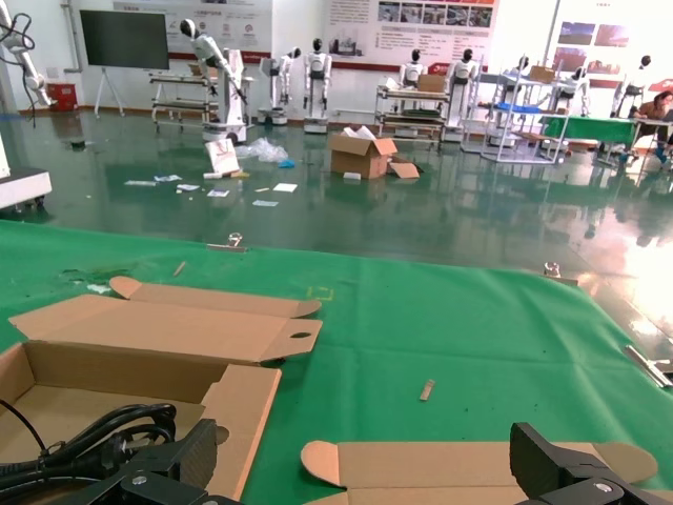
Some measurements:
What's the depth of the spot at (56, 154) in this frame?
About 4.10 m
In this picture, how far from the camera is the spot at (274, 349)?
About 0.43 m
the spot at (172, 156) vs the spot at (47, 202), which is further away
The spot at (172, 156)
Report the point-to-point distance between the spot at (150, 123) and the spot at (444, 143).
About 4.07 m
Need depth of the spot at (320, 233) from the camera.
About 2.87 m
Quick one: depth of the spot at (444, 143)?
About 5.63 m
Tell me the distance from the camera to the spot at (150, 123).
About 5.69 m
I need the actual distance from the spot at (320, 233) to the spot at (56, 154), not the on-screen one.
About 3.10 m
